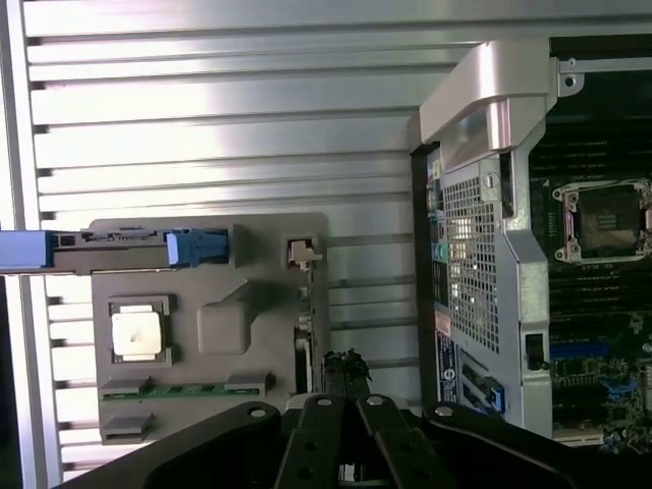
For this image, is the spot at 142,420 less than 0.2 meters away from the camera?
no
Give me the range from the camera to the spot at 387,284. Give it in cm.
about 38.1 centimeters
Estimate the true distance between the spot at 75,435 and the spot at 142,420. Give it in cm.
about 7.6 centimeters
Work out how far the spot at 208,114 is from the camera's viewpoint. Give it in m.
about 0.371 meters
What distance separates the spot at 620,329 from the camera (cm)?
about 37.1 centimeters
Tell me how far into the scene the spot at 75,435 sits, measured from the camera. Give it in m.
about 0.380 meters
